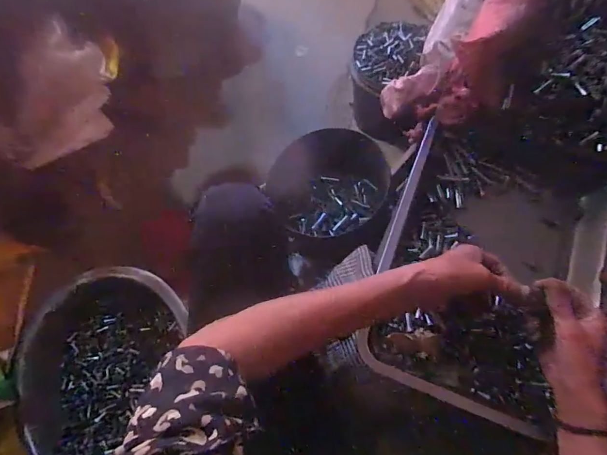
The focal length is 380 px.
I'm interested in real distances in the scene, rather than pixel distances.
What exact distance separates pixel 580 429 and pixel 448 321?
0.158m

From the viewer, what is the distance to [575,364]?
1.194 ft

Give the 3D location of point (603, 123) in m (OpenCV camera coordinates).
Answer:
(0.381, -0.131, 0.471)

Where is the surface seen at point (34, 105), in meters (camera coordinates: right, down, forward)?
(-0.554, -0.250, 0.806)

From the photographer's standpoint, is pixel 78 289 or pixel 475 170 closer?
pixel 475 170

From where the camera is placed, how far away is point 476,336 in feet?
1.417

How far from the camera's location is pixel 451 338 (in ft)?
1.431

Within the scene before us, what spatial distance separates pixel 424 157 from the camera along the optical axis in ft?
1.664

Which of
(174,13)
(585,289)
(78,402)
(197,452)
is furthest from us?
(174,13)

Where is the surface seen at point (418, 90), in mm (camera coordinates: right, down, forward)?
(164, -193, 536)

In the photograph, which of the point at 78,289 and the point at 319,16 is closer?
the point at 78,289

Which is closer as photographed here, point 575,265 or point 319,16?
point 575,265

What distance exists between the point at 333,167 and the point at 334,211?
10.2 cm

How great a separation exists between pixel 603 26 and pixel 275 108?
0.858 meters

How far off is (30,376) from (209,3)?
0.974 m

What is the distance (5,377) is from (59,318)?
143 millimetres

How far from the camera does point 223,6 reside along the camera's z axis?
3.418 feet

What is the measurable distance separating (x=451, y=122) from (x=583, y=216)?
0.754ft

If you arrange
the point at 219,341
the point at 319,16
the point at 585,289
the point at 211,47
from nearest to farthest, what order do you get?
the point at 219,341 < the point at 585,289 < the point at 211,47 < the point at 319,16

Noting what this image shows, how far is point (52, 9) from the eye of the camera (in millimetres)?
781

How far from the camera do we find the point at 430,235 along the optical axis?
497 mm

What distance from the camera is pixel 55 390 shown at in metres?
0.778

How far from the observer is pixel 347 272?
20.01 inches
